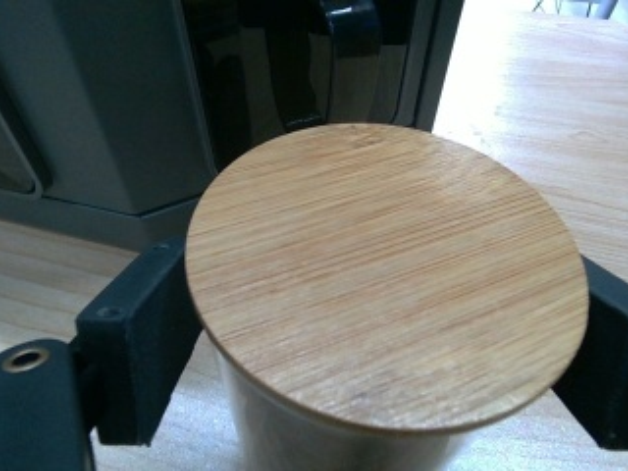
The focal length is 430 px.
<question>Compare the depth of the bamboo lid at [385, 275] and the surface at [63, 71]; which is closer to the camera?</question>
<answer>The bamboo lid at [385, 275]</answer>
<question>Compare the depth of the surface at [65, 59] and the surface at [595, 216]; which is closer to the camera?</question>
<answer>The surface at [65, 59]</answer>
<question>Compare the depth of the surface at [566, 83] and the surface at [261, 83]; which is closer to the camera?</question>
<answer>The surface at [261, 83]</answer>
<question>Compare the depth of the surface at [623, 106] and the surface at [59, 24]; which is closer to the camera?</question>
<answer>The surface at [59, 24]</answer>
